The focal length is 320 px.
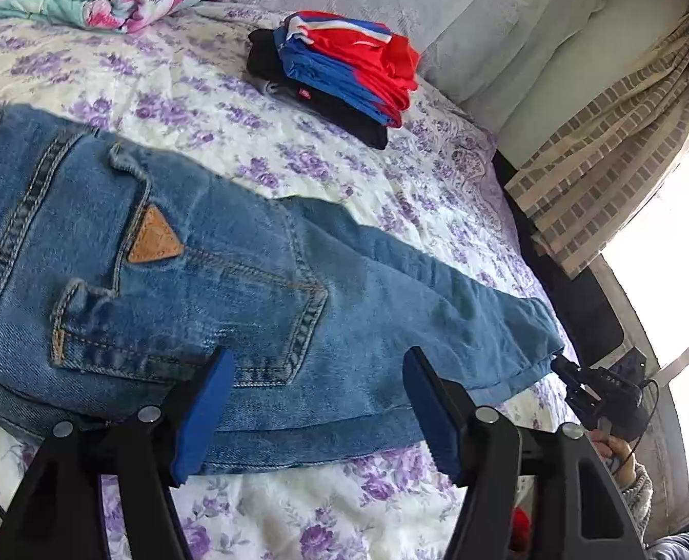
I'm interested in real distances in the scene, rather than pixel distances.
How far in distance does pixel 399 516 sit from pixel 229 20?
2.687 feet

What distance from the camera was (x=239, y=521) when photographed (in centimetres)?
9.8

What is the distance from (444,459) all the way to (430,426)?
0.048 feet

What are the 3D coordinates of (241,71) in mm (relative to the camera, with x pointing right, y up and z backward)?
(-151, 322, -391)

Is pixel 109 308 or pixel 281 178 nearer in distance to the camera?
pixel 109 308

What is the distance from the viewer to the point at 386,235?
261mm

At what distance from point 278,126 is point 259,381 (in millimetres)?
306

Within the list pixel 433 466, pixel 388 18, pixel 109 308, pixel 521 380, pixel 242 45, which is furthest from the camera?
pixel 388 18

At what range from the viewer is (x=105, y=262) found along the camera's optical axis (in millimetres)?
91

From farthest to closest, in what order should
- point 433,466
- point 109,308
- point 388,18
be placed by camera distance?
point 388,18 → point 433,466 → point 109,308

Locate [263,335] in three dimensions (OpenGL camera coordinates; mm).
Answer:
(-37, -26, -140)

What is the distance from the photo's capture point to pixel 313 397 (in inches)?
5.56

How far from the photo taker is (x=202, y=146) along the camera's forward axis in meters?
0.229

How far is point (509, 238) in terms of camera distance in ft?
2.663

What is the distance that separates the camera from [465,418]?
76 millimetres

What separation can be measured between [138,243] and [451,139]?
87.3 centimetres

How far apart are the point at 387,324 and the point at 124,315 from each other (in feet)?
0.497

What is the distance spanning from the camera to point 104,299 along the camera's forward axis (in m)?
0.087

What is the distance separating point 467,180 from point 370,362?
2.640 ft

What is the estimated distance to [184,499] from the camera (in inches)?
3.59

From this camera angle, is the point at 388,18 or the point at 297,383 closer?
the point at 297,383

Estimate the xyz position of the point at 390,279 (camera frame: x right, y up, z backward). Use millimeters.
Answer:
(34, 1, -230)
